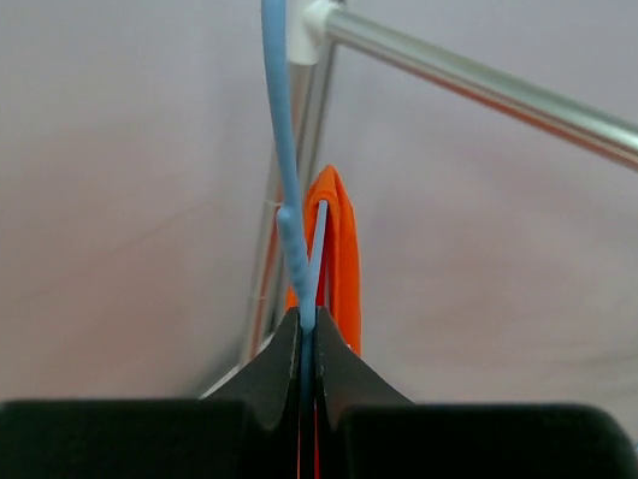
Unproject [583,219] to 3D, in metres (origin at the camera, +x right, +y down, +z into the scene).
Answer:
(0.267, -0.020, 0.477)

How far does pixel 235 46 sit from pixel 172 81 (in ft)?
0.26

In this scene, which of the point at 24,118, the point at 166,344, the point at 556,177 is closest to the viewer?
the point at 24,118

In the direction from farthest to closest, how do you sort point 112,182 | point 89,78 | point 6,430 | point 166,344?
point 166,344, point 112,182, point 89,78, point 6,430

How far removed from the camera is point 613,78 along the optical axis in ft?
1.35

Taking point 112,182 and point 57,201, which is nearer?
point 57,201

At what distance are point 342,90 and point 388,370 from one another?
1.401ft

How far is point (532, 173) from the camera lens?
19.12 inches

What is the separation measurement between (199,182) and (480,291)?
1.178 feet

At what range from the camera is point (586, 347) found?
53.3 centimetres

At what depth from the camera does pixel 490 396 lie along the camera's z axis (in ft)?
2.12

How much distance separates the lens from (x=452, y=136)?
517 mm

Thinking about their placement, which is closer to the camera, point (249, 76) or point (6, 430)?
point (6, 430)

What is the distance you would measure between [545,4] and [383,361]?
51.9 centimetres

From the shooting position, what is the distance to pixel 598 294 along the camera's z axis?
0.50 meters

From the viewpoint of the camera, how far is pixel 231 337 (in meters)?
0.73

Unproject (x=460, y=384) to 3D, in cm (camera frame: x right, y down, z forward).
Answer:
(20.3, 20.8, 66.6)

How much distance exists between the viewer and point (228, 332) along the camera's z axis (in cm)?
70.8

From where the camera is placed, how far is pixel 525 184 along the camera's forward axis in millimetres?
495

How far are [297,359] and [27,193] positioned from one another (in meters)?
0.31

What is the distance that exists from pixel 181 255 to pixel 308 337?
0.43 meters

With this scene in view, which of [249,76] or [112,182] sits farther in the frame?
[249,76]

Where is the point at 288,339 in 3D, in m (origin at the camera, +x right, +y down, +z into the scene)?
(-0.007, 0.024, 0.112)
